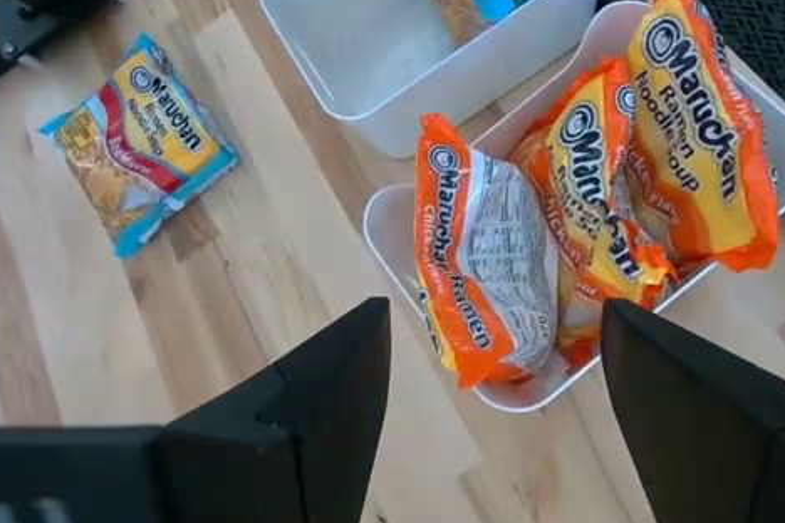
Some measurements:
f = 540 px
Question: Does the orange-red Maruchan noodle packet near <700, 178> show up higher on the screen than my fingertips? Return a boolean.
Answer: True

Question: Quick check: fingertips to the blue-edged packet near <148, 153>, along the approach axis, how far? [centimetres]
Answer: About 30.0 cm

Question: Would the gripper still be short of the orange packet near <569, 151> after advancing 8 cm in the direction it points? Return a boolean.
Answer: True

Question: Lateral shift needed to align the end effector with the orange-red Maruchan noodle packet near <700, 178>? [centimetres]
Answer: Right by 10.7 cm

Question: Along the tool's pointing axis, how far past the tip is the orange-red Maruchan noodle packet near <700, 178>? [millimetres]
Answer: About 148 mm

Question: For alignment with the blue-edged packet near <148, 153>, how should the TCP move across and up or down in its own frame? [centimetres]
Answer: Left by 23.6 cm, then down by 3.3 cm

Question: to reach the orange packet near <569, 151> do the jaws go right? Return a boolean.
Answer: True

